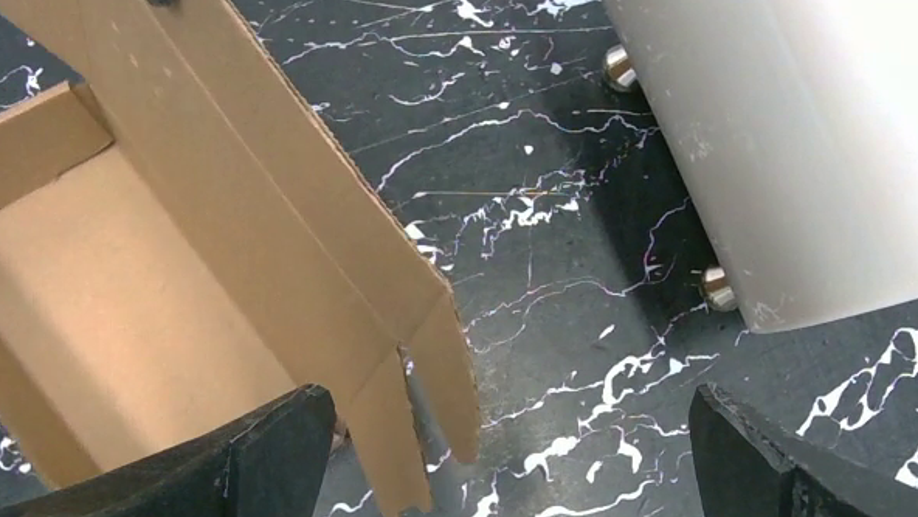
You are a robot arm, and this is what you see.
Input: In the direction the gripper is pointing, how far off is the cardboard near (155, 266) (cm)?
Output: 13.5 cm or so.
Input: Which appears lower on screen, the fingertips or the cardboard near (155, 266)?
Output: The fingertips are lower in the photo.
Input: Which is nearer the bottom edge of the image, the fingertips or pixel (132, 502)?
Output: Pixel (132, 502) is nearer the bottom of the image than the fingertips.
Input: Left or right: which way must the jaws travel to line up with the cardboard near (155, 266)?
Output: Easy: left.
